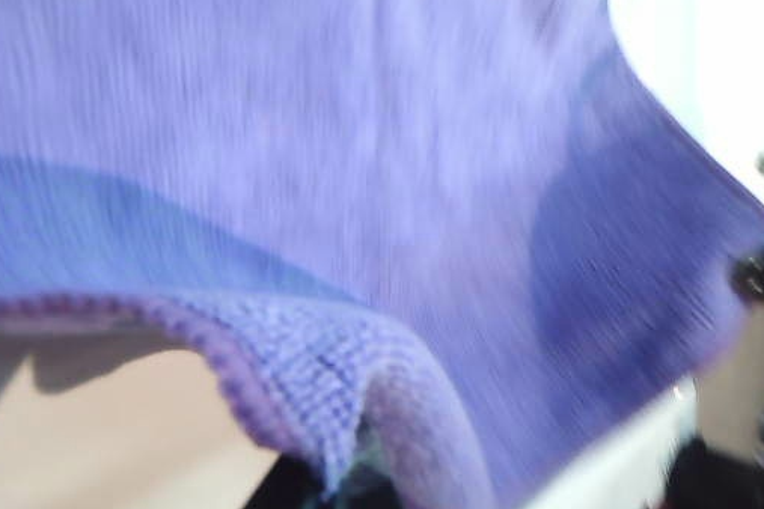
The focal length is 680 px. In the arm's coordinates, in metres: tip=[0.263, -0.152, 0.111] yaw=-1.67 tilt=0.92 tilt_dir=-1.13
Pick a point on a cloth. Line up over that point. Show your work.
Cloth: pixel (278, 92)
Spot straight below the gripper: (84, 313)
Error right in the image ~ 0.050 m
Error up in the image ~ 0.049 m
Image right, in the arm's axes = (cos(yaw), sin(yaw)) = (cos(-1.67), sin(-1.67)) = (-0.099, -0.995)
Image up, in the arm's axes = (-sin(yaw), cos(yaw)) = (0.995, -0.099)
Move = error right * image right + error up * image up = 0.050 * (-0.099, -0.995) + 0.049 * (0.995, -0.099) = (0.044, -0.055) m
Target = tip + move = (0.263, -0.152) + (0.044, -0.055) = (0.307, -0.207) m
Distance to move = sqrt(0.044**2 + (-0.055)**2) = 0.070 m
Already lined up (within 0.02 m)? 0.070 >= 0.02, so no
